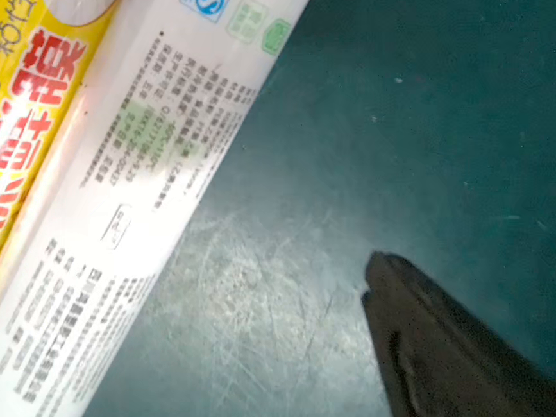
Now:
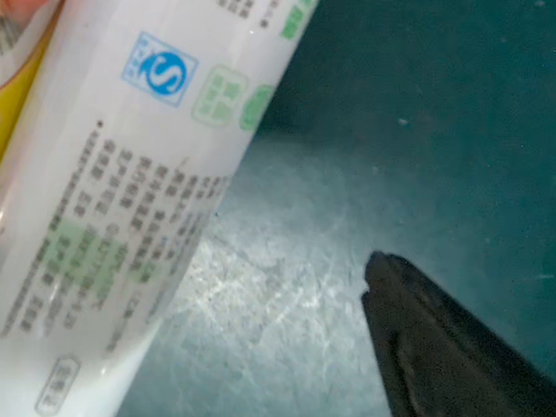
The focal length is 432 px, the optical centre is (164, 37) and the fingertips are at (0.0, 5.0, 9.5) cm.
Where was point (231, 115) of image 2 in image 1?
[255, 36]
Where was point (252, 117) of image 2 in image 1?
[273, 44]
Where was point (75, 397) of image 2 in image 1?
[130, 237]
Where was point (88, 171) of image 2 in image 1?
[151, 67]
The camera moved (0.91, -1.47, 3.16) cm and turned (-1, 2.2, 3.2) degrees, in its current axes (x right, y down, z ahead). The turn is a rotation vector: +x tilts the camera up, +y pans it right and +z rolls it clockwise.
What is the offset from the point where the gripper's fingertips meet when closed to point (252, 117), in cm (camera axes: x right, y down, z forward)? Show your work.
In image 1: (273, 44)
Lens distortion: small
With the camera's turn undone = (273, 44) rotated by (1, -2.2, -3.2) degrees = (256, 31)
Disparity in y = 31 - 117 = -86 px
Pixels from centre = 31 - 37 = -6 px
Depth = (focal length · move down - pixels from centre · move ahead) / disparity = (432 · (-1.47) - (-6) · 3.16) / (-86) = (-635.04 - (-18.96)) / (-86) = -616.08 / (-86) = 7.2 cm
Right of the camera = (x - centre x) · depth / focal length = (252 - 164) · 7.2 / 432 = 1.5 cm
Down from the camera = (y - centre y) · depth / focal length = (117 - 37) · 7.2 / 432 = 1.3 cm
From the fingertips = (right, down, depth) - fingertips = (1.5, 1.3, 7.2) - (0.0, 5.0, 9.5) = (1.5, -3.7, -2.3) cm
Between the fingers? no
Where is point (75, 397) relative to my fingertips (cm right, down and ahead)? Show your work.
In image 1: (130, 237)
Lens distortion: small
With the camera's turn undone = (130, 237) rotated by (1, -2.2, -3.2) degrees = (125, 231)
Disparity in y = 231 - 397 = -166 px
Pixels from centre = 231 - 37 = 194 px
Depth = (focal length · move down - pixels from centre · move ahead) / disparity = (432 · (-1.47) - 194 · 3.16) / (-166) = (-635.04 - 613.04) / (-166) = -1248.08 / (-166) = 7.5 cm
Right of the camera ≈ -1.6 cm
Down from the camera ≈ 5.9 cm
From the fingertips = (right, down, depth) - fingertips = (-1.6, 5.9, 7.5) - (0.0, 5.0, 9.5) = (-1.6, 0.9, -2.0) cm
Between the fingers? yes
